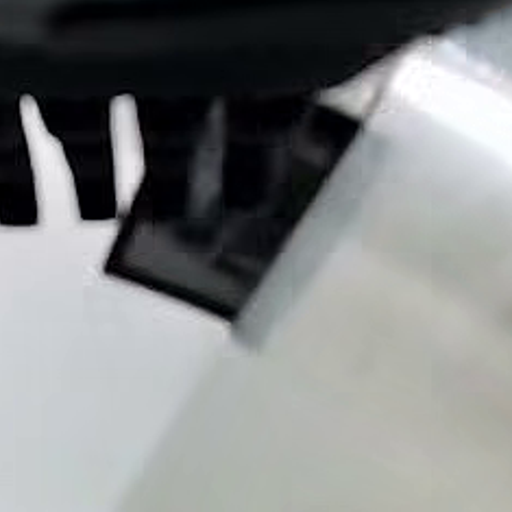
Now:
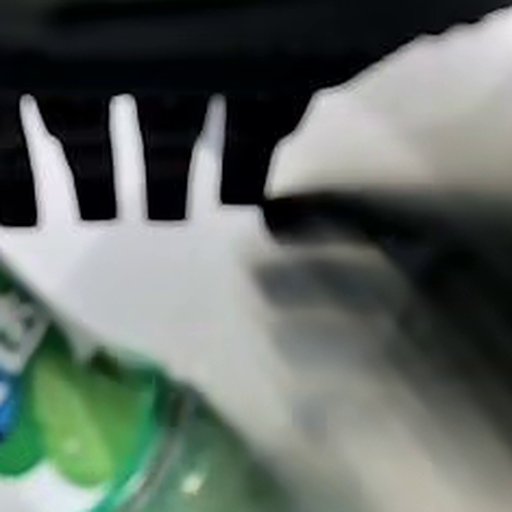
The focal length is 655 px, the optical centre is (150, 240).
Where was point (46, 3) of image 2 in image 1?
on the gripper
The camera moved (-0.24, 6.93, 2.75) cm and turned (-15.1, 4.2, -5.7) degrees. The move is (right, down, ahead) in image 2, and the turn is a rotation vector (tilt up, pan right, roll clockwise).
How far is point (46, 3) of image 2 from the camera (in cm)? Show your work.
Same point in image 1: it moves with the camera, so can't triangulate
Depth ≈ 5.8 cm
